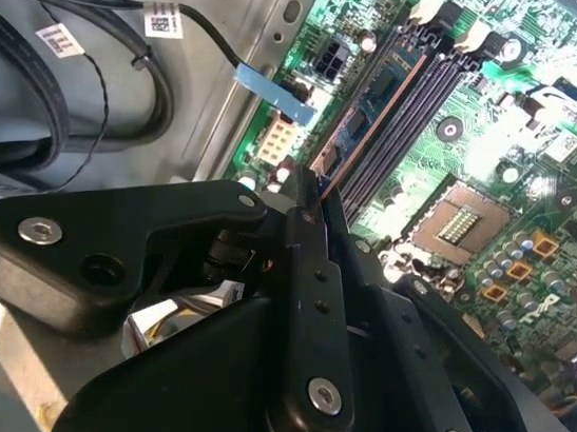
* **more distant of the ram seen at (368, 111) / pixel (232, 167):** Pixel (232, 167).
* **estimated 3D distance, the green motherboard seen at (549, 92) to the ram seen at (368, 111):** 7.1 cm.
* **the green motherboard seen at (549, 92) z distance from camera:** 15.9 cm.
